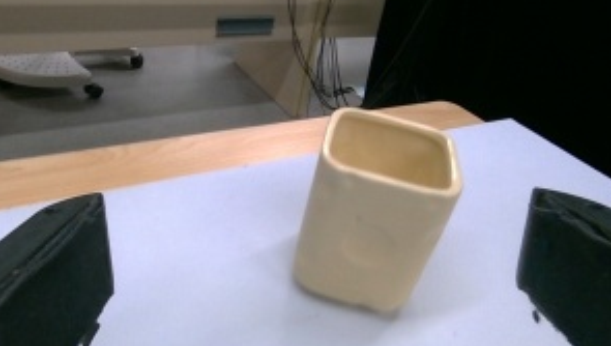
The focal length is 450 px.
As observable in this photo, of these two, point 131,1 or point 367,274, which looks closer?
point 367,274

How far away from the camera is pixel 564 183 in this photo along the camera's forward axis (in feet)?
1.68

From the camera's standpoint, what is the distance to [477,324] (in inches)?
12.68

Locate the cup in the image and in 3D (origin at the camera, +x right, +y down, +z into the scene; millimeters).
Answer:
(375, 212), at (39, 22, 258)

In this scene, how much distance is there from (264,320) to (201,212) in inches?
4.39

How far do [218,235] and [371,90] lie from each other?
132.3 centimetres

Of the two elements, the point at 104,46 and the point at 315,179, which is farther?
the point at 104,46

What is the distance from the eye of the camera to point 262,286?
31.1cm

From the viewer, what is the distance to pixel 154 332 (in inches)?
10.42

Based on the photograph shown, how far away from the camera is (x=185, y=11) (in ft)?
4.44

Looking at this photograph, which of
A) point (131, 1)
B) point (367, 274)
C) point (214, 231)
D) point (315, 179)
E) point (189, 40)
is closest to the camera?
point (315, 179)

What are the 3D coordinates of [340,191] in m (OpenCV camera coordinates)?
(0.019, 0.011, 0.254)

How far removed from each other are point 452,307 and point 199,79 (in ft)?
5.93

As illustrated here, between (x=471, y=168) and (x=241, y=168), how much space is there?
0.822ft

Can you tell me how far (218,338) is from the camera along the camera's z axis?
0.888 feet

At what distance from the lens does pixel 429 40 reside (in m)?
1.40

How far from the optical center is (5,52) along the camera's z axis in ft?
3.79

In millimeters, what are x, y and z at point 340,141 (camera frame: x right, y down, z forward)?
(23, -21, 313)
